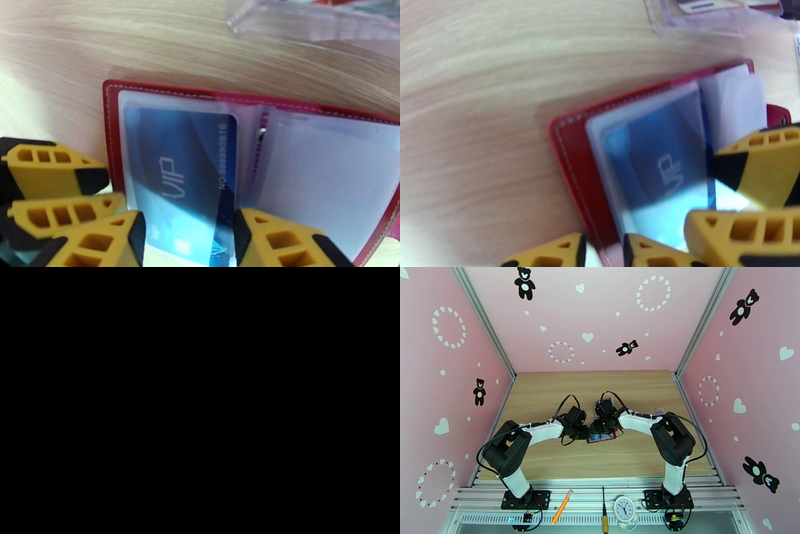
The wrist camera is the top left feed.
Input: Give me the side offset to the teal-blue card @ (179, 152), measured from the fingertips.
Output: 0.5 centimeters to the left
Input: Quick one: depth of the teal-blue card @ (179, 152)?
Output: about 9.5 centimeters
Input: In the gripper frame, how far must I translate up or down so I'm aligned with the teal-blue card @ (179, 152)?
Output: 2.4 centimeters up
